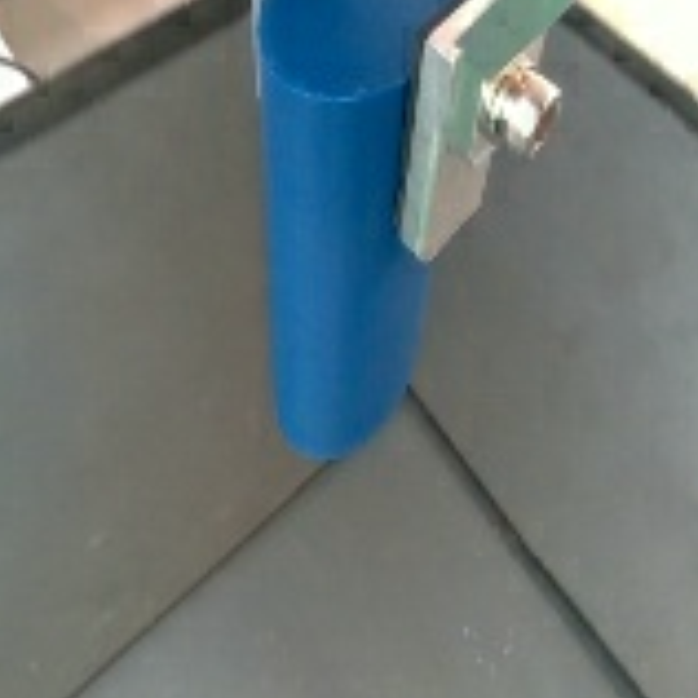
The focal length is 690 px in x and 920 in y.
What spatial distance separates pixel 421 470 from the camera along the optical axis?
45.7cm

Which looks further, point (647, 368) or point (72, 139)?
point (647, 368)

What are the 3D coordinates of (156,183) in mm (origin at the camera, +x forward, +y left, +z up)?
(371, 105, 68)

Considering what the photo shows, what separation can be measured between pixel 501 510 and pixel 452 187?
336mm

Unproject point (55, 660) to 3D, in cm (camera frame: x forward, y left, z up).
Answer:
(37.1, 15.7, -12.5)

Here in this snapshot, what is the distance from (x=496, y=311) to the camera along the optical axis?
0.442 metres

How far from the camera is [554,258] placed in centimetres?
42.5

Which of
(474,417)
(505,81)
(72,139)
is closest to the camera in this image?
(505,81)

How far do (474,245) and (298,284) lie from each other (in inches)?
12.45

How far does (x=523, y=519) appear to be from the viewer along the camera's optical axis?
0.430 metres

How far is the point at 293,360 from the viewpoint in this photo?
0.173 metres

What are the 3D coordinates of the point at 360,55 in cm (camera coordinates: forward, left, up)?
(12.1, -0.2, 3.9)

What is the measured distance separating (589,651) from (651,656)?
1.34 inches

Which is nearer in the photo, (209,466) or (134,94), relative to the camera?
(134,94)

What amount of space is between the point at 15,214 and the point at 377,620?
26.2 centimetres

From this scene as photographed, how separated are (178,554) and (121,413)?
0.238ft

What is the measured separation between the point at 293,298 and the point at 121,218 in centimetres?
24.0

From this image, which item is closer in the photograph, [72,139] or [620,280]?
[72,139]

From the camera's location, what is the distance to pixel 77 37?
805 mm

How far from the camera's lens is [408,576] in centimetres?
42.7

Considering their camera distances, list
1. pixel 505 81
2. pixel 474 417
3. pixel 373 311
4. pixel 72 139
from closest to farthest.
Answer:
pixel 505 81, pixel 373 311, pixel 72 139, pixel 474 417

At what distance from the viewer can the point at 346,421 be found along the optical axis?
185 millimetres

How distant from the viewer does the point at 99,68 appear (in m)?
0.359
